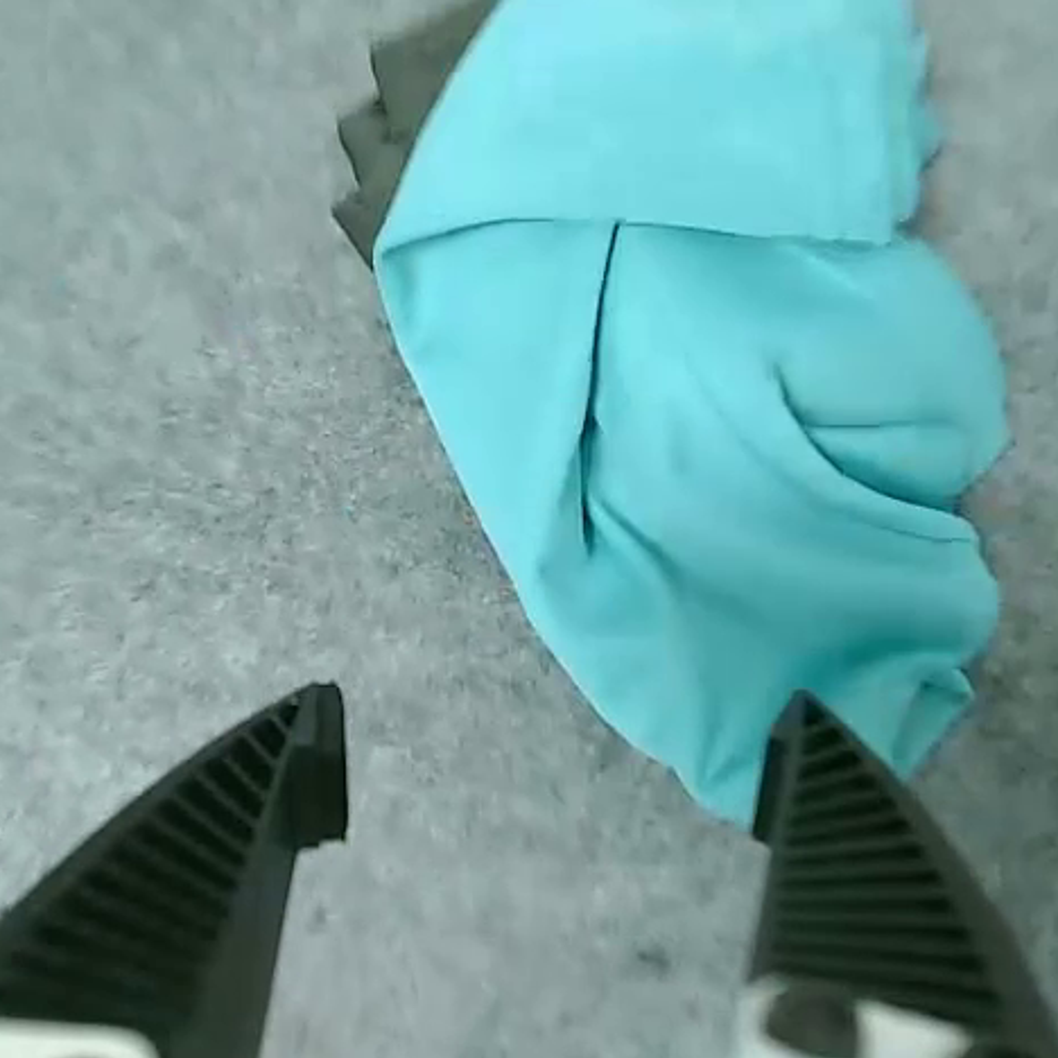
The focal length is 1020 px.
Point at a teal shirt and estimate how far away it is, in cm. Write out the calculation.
Position in the image: (706, 365)
Opposite edges: (448, 453), (986, 324)
Size in pixels = √((986 − 448)² + (453 − 324)²) = 553 px
Real size ≈ 14.0 cm
Depth = focal length × real size / size in pixels = 1020 × 14.0 / 553 = 25.8 cm
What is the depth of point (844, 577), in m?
0.251
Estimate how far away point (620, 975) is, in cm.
26.8
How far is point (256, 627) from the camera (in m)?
0.297
